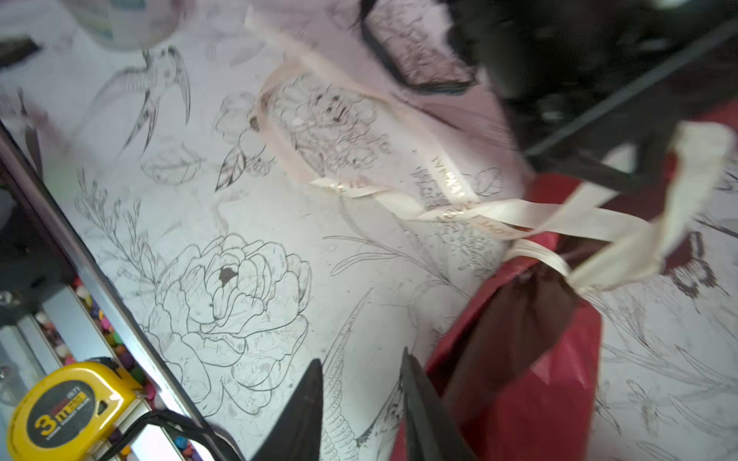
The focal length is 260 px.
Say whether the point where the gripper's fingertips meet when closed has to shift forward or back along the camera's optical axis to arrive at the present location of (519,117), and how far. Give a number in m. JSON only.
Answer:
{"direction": "forward", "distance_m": 0.027}

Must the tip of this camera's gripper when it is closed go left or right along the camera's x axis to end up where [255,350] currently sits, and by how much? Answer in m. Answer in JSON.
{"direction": "left", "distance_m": 0.086}

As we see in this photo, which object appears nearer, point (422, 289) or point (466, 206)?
point (422, 289)

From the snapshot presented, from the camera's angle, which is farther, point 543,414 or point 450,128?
point 450,128

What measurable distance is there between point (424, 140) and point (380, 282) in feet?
0.53

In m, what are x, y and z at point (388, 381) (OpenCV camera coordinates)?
(0.022, 0.121, 0.214)

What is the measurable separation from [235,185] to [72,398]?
181mm

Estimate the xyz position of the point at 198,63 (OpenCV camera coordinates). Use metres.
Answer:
(-0.191, -0.176, 0.304)

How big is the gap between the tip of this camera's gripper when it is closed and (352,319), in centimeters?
13.5

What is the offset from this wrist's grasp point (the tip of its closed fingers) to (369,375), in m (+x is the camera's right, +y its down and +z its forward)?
(0.007, 0.066, 0.119)

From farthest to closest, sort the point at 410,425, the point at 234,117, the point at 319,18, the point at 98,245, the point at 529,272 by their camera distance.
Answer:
the point at 319,18
the point at 234,117
the point at 98,245
the point at 529,272
the point at 410,425

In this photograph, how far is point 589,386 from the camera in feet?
0.58

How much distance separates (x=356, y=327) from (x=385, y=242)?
0.08 metres

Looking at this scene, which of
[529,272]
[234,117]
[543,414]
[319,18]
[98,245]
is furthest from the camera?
[319,18]

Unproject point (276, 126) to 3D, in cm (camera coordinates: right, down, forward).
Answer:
(-9.4, -10.1, 28.5)

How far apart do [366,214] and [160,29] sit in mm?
318

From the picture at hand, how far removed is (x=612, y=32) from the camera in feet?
0.32

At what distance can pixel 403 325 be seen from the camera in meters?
0.23

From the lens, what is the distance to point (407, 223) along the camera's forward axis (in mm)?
261

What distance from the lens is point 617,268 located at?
18.0cm

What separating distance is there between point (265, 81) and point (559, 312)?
0.35 m

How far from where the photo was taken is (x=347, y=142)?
0.29 metres

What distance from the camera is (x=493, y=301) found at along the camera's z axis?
192mm

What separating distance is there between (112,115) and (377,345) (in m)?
0.35

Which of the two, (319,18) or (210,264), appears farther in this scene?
(319,18)

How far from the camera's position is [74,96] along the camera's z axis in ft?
0.90

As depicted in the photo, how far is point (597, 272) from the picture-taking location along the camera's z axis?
18.7cm
